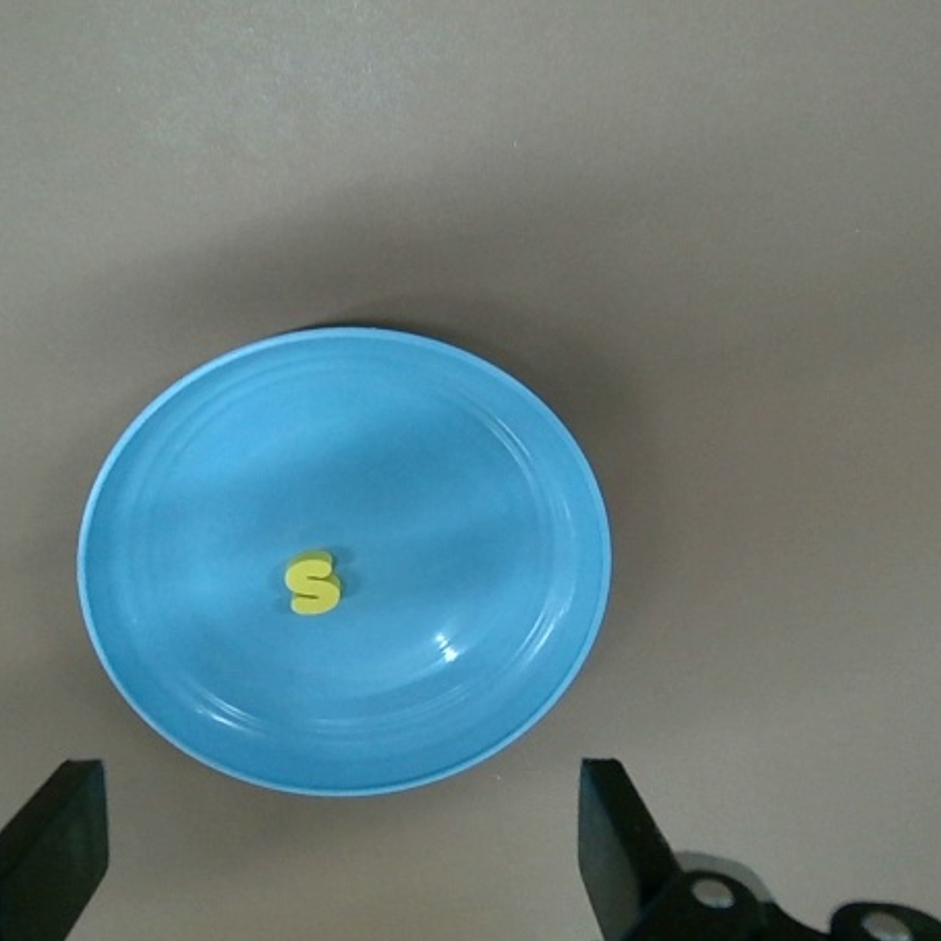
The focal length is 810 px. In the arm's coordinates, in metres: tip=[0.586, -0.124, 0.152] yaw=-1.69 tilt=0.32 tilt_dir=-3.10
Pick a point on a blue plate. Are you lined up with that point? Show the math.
Blue plate: at (378, 448)
Spot straight below the gripper: (345, 481)
Error right in the picture ~ 0.013 m
Error up in the picture ~ 0.014 m
Picture right, in the arm's axes = (cos(yaw), sin(yaw)) = (cos(-1.69), sin(-1.69)) = (-0.119, -0.993)
Picture up, in the arm's axes = (-sin(yaw), cos(yaw)) = (0.993, -0.119)
Move = error right * picture right + error up * picture up = 0.013 * (-0.119, -0.993) + 0.014 * (0.993, -0.119) = (0.012, -0.015) m
Target = tip + move = (0.586, -0.124) + (0.012, -0.015) = (0.598, -0.139) m
Distance to move = sqrt(0.012**2 + (-0.015)**2) = 0.019 m
Lined up (within 0.02 m)? 0.019 < 0.02, so yes
